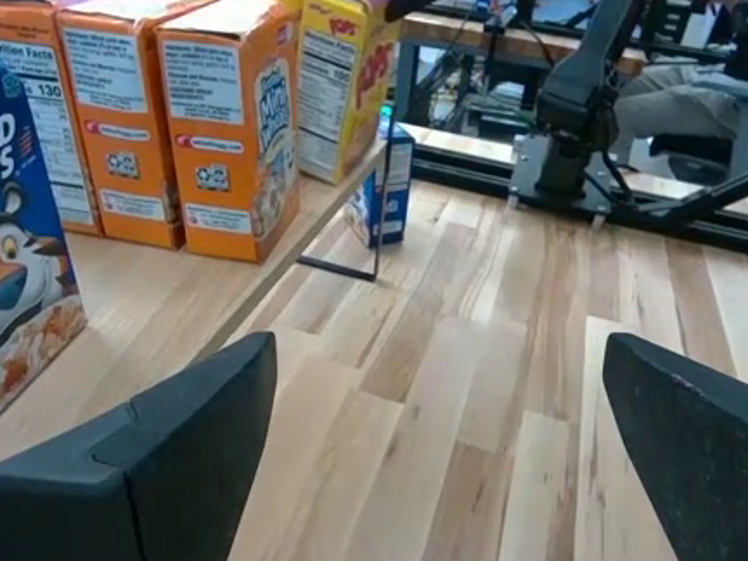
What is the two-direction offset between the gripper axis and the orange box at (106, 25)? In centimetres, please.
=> Left 13.9 cm and up 7.0 cm
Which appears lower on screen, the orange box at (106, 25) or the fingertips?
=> The fingertips
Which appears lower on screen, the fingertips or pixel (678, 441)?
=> Pixel (678, 441)
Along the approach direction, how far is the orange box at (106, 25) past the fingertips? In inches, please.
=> 6.7 in
